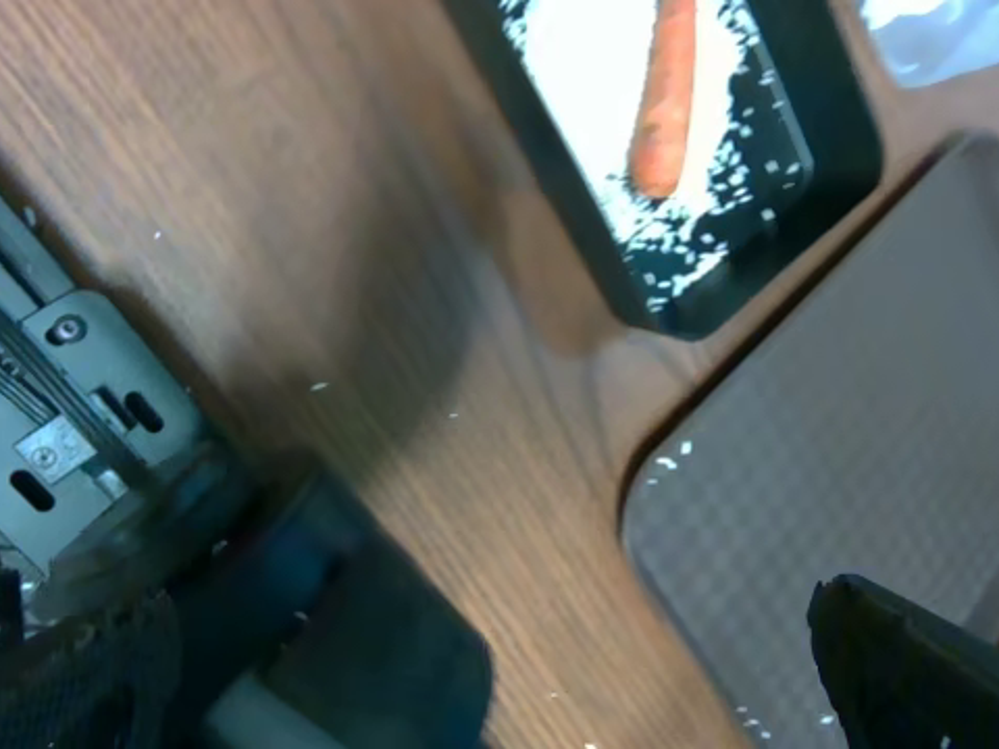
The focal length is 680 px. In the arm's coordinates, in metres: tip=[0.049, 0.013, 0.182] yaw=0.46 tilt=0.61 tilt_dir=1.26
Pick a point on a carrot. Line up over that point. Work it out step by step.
Carrot: pixel (667, 94)
Going straight down, the gripper lands at: (273, 442)
Offset right in the picture ≈ 0.174 m
Offset up in the picture ≈ 0.159 m
Picture right, in the arm's axes = (cos(yaw), sin(yaw)) = (cos(0.46), sin(0.46)) = (0.896, 0.444)
Picture up, in the arm's axes = (-sin(yaw), cos(yaw)) = (-0.444, 0.896)
Move = offset right × picture right + offset up × picture up = 0.174 × (0.896, 0.444) + 0.159 × (-0.444, 0.896) = (0.085, 0.220) m
Goal = tip + move = (0.049, 0.013) + (0.085, 0.220) = (0.134, 0.233) m
Length of the move = √(0.085² + 0.220²) = 0.236 m
Lined up to begin with (within 0.02 m)? 0.236 ≥ 0.02, so no
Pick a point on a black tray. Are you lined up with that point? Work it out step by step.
Black tray: pixel (802, 107)
Going straight down, the gripper lands at: (273, 442)
Offset right in the picture ≈ 0.284 m
Offset up in the picture ≈ 0.177 m
Picture right, in the arm's axes = (cos(yaw), sin(yaw)) = (cos(0.46), sin(0.46)) = (0.896, 0.444)
Picture up, in the arm's axes = (-sin(yaw), cos(yaw)) = (-0.444, 0.896)
Move = offset right × picture right + offset up × picture up = 0.284 × (0.896, 0.444) + 0.177 × (-0.444, 0.896) = (0.176, 0.285) m
Goal = tip + move = (0.049, 0.013) + (0.176, 0.285) = (0.225, 0.298) m
Length of the move = √(0.176² + 0.285²) = 0.335 m
Lined up (within 0.02 m)? 0.335 ≥ 0.02, so no
